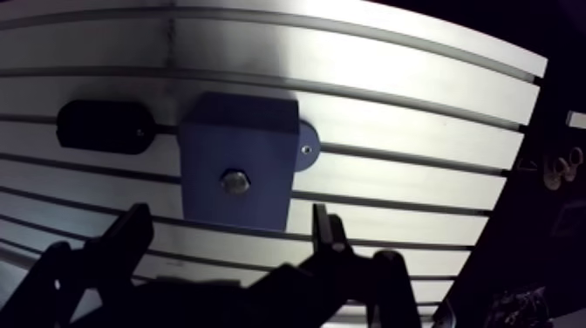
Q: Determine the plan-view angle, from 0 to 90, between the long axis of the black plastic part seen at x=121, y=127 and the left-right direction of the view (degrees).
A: roughly 8 deg
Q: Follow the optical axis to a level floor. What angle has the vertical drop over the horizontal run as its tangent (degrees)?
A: roughly 62 deg
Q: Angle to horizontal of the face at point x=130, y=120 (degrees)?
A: roughly 16 deg
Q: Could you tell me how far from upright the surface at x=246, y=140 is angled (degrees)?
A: roughly 86 deg
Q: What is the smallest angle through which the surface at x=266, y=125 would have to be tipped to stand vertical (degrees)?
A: roughly 1 deg
